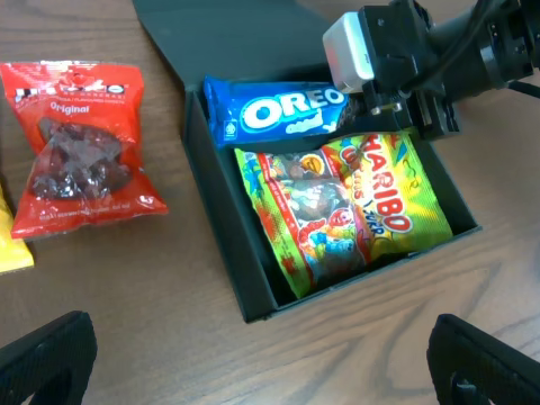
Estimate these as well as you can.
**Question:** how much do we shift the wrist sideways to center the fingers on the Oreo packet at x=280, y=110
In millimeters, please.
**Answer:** Right by 19 mm

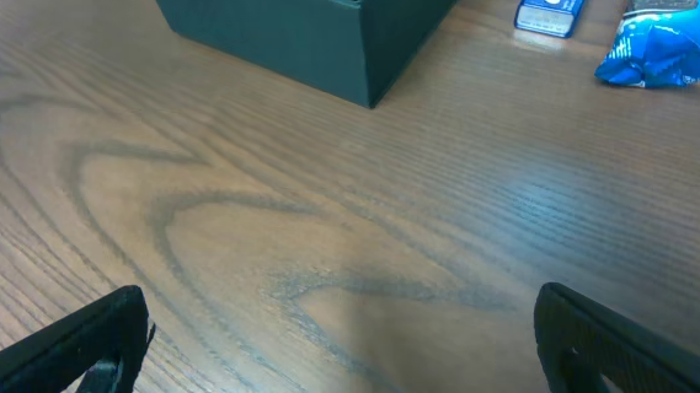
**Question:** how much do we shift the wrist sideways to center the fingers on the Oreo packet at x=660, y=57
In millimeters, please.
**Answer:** Right by 182 mm

